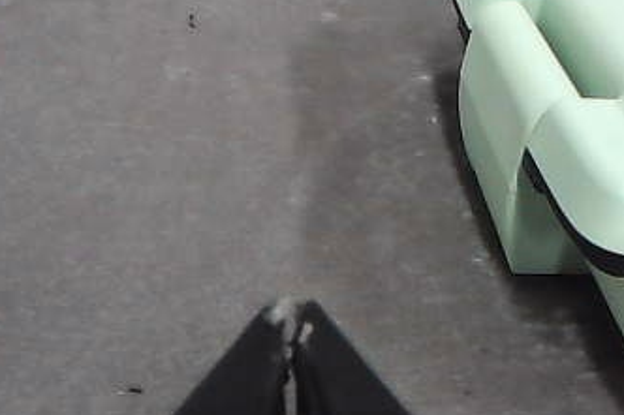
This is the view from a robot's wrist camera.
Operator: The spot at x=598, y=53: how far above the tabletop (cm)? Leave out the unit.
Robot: 8.1
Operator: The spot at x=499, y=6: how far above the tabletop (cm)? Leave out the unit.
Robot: 7.3
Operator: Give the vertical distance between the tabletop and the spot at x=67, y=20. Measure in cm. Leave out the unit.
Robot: 0.0
